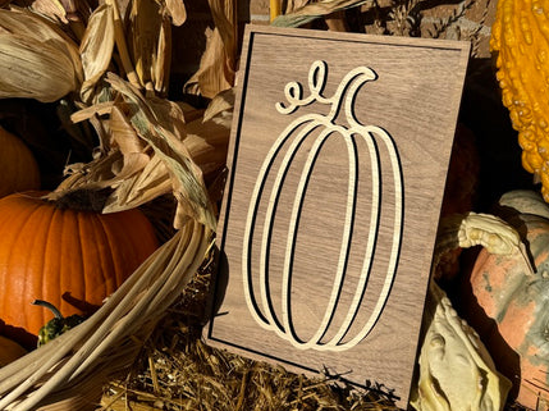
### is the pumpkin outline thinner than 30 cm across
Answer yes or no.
Yes

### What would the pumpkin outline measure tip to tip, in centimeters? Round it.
30 cm

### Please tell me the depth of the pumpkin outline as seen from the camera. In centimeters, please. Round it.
89 cm

